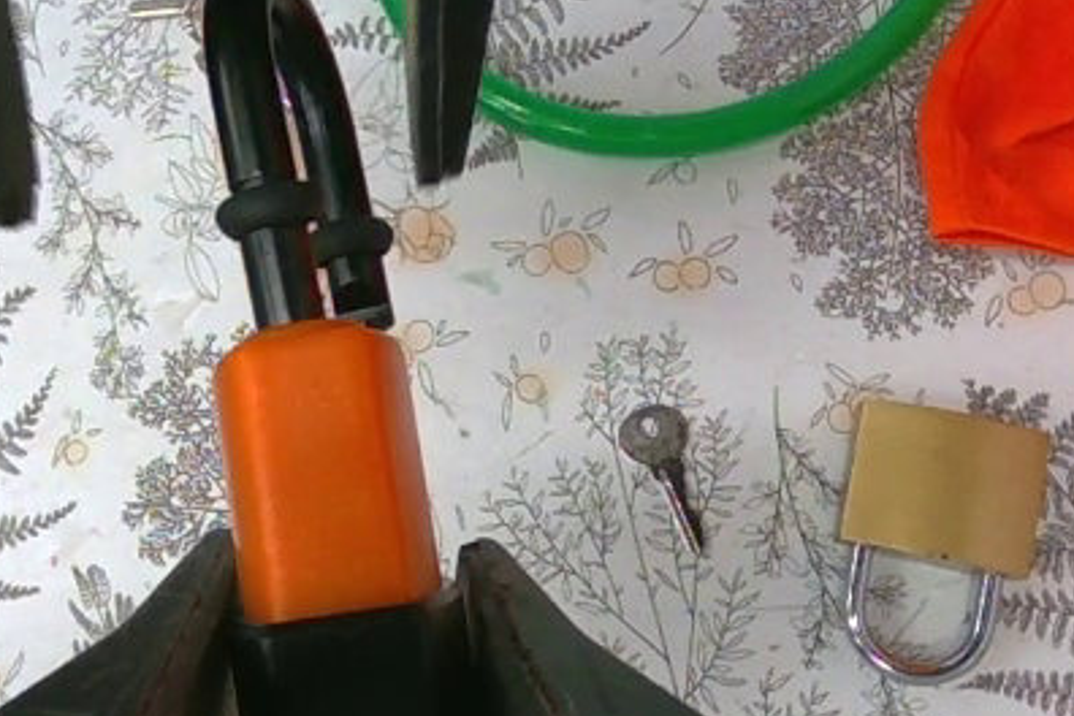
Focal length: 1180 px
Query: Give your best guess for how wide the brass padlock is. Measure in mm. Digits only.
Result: 47
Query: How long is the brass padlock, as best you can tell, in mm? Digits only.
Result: 70
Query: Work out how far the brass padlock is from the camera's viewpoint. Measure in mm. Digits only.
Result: 302
